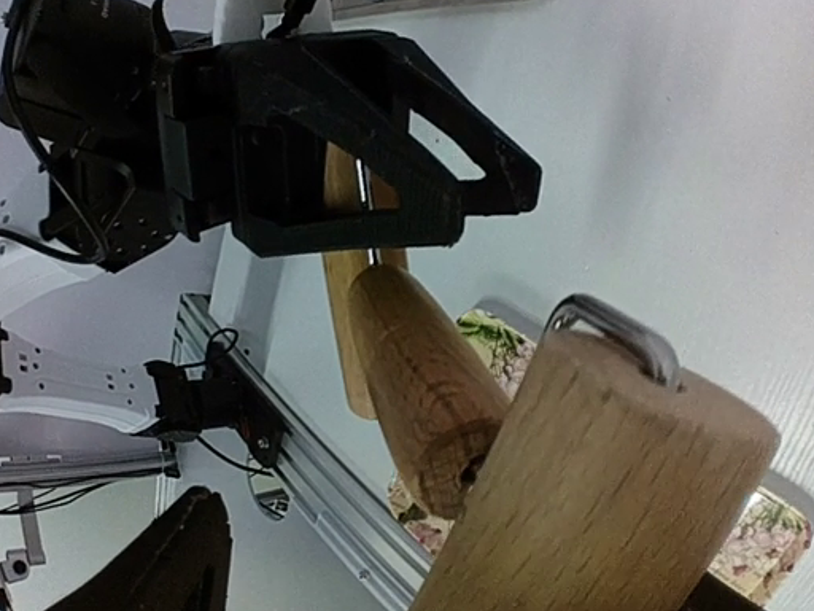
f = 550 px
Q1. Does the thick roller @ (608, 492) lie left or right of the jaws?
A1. right

